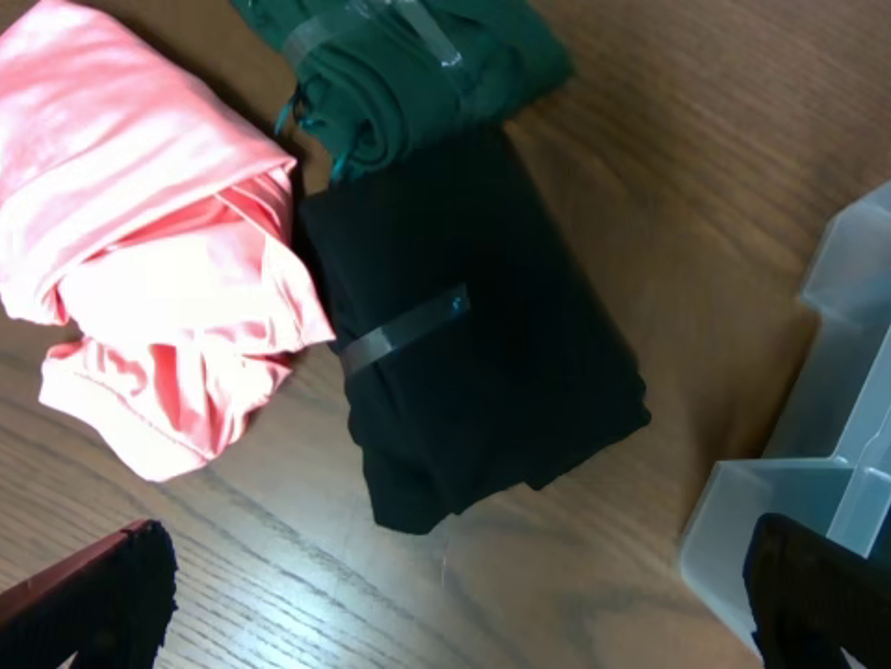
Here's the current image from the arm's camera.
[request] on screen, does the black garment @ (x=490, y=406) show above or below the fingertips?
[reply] above
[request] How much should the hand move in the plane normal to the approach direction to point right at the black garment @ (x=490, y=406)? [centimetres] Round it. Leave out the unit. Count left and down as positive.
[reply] [-2, 8]
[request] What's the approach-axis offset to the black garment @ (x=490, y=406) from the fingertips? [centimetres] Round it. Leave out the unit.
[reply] 16
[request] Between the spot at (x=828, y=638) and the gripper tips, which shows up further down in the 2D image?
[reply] the spot at (x=828, y=638)
